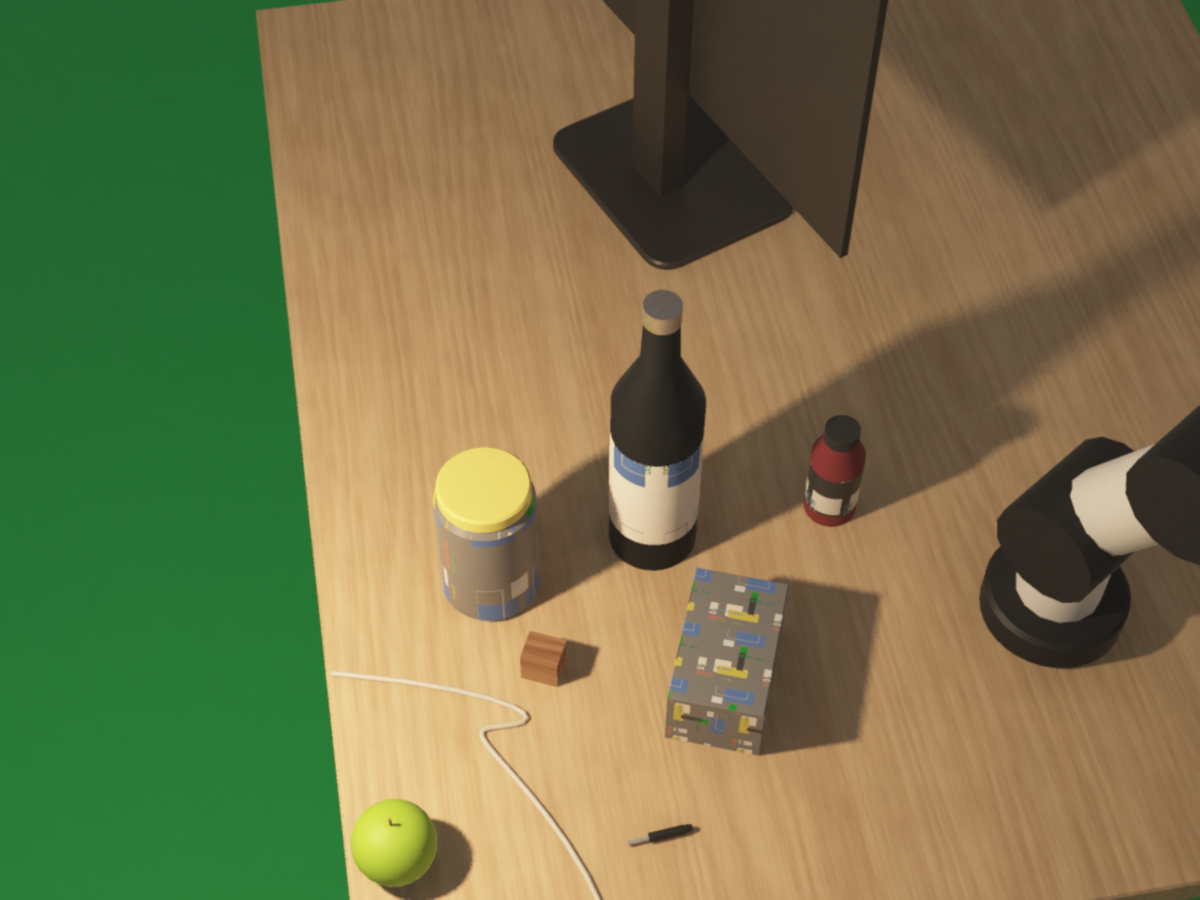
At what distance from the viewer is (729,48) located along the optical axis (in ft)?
5.488

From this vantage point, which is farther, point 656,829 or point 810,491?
point 810,491

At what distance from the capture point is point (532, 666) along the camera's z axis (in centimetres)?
153.6

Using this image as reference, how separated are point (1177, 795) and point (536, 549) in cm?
54.7

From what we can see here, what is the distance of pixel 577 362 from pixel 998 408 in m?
0.389

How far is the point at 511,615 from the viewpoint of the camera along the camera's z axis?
5.197 feet

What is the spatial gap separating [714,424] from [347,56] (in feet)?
2.026

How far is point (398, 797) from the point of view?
58.72 inches

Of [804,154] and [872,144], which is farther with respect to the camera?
[872,144]

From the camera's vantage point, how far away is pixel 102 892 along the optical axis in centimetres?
238.9

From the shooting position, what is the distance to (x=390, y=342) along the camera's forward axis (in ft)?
5.816

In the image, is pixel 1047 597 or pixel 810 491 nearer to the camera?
pixel 1047 597

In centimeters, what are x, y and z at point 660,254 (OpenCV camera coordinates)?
(5.8, -18.9, 182.8)

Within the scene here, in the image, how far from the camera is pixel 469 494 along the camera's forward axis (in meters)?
1.490

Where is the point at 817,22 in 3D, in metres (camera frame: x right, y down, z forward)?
(0.175, -0.344, 1.523)

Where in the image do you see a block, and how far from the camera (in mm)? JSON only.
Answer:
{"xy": [543, 658], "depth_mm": 1530}

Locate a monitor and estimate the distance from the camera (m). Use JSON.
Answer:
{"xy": [759, 96], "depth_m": 1.662}

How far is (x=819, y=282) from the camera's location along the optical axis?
5.972 feet

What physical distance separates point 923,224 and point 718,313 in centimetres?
23.7
